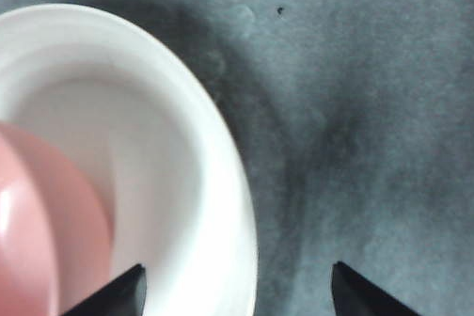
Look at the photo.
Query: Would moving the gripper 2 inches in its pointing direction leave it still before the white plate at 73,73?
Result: Yes
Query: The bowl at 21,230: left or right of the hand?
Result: Should be left.
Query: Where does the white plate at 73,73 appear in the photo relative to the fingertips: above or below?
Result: The white plate at 73,73 appears above the fingertips in the photo.
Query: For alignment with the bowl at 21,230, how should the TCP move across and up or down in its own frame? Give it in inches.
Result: The gripper should go 4.2 inches left and 1.1 inches down.
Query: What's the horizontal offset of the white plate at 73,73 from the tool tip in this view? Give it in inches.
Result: Approximately 3.1 inches left.
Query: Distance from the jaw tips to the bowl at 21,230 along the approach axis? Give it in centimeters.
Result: The bowl at 21,230 is 8.2 centimeters ahead.
